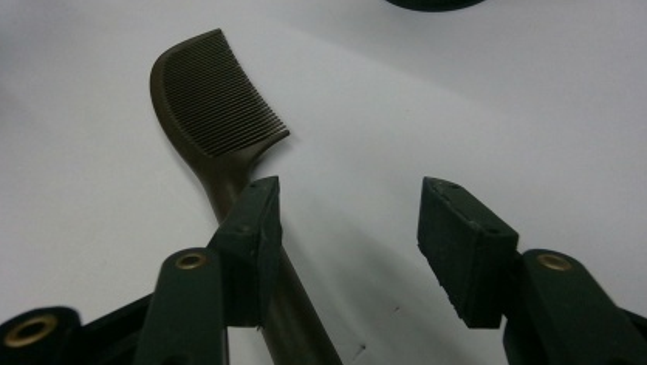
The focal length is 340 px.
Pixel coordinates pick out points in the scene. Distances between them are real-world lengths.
1. What is the direct line distance between point (424, 344) and point (284, 115)? No need to be exact.
12 centimetres.
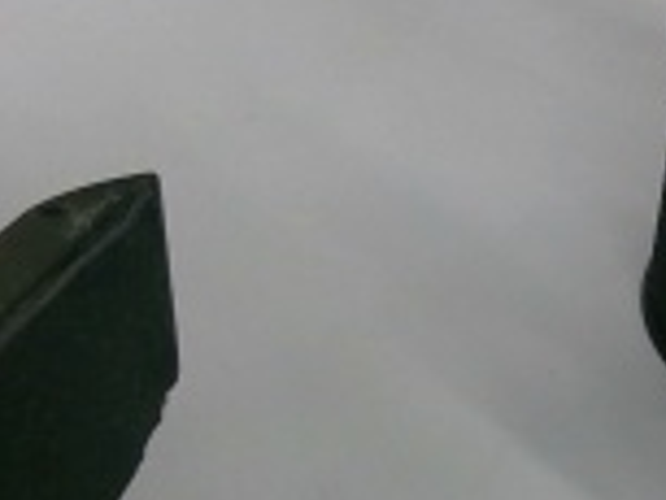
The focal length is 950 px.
2. What is the direct line distance between point (642, 28) and point (485, 41)? No need to be exact.
7 centimetres.
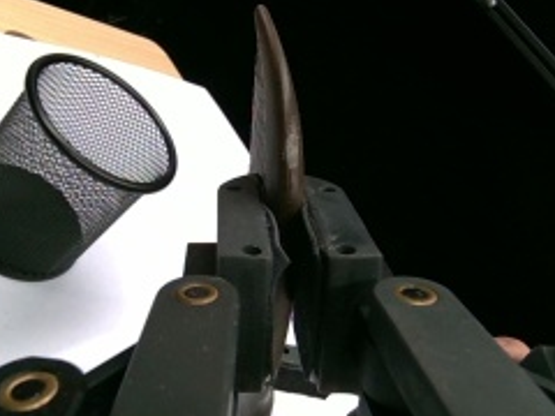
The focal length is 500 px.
3. What is the direct line distance between point (172, 329) and point (553, 361)? No need to be exact.
18 centimetres.
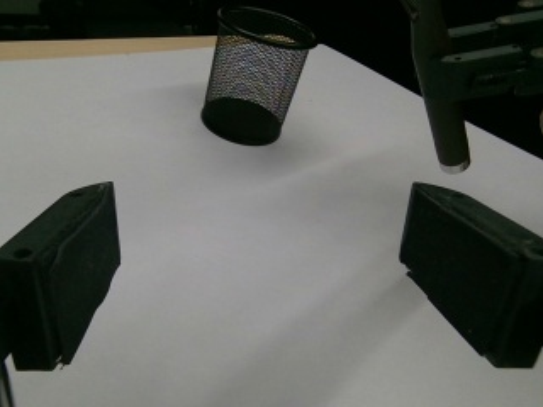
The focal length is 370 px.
4. What is the direct line distance between point (189, 80) and point (440, 114)? No need to be exact.
29 centimetres.
